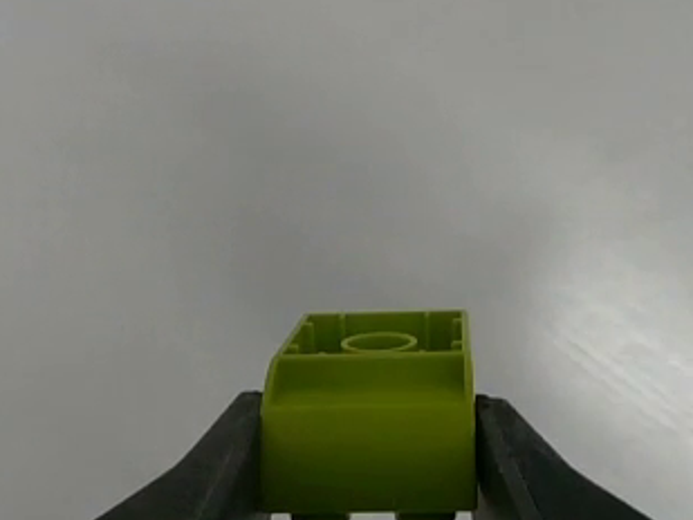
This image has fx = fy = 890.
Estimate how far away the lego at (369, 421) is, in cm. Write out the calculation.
Actual size ≈ 3.1 cm
Endpoints: (261, 421), (472, 421)
Size in the image = 472 − 261 = 211 px
Depth = focal length × actual size / size in the image = 890 × 3.1 / 211 = 13.1 cm
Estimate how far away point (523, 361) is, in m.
0.368
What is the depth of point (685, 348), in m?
0.360
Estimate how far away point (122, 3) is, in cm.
38.7
